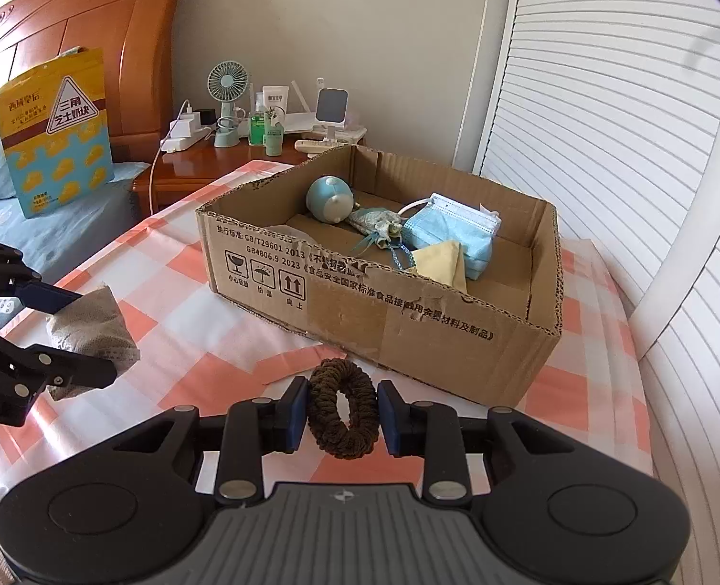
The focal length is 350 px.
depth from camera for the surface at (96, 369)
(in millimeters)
Depth: 141mm.
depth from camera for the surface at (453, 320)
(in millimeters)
Depth: 192mm.
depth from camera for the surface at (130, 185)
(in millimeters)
Depth: 630mm.
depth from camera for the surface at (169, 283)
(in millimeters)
Depth: 290mm.
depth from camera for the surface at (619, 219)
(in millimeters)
Depth: 403mm.
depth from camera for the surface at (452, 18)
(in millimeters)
Depth: 730mm.
